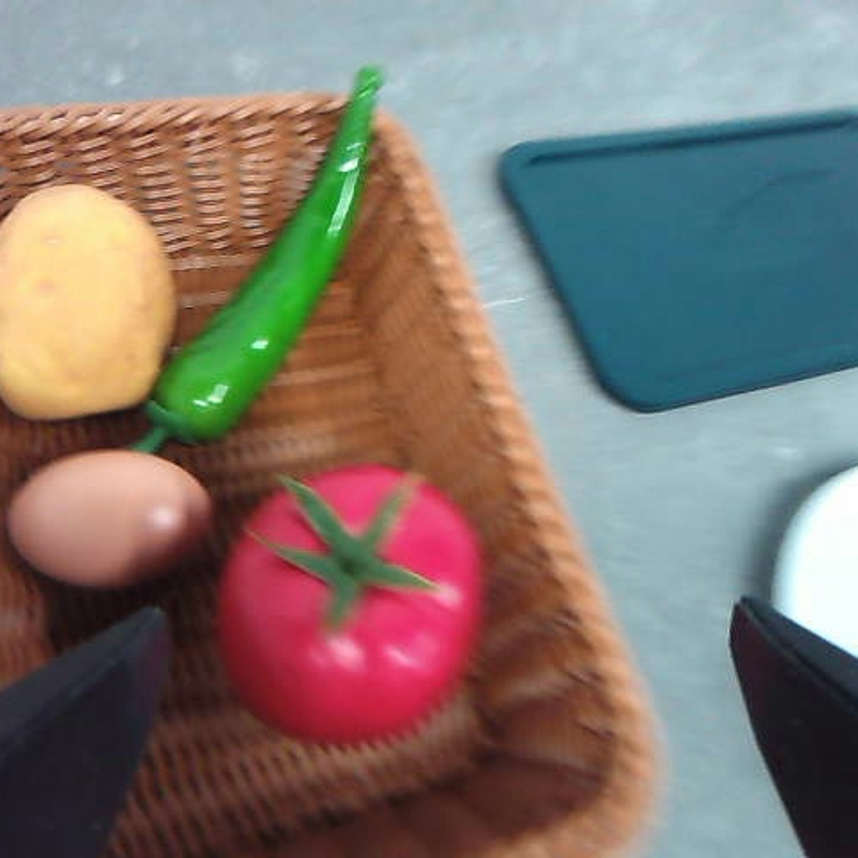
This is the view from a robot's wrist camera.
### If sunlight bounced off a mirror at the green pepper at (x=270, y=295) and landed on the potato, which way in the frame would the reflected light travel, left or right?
left

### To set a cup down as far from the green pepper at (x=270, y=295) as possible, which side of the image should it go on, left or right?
right

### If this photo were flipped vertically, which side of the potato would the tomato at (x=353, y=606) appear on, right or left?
right

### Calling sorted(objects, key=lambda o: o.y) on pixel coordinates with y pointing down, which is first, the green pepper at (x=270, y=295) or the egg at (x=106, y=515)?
the green pepper

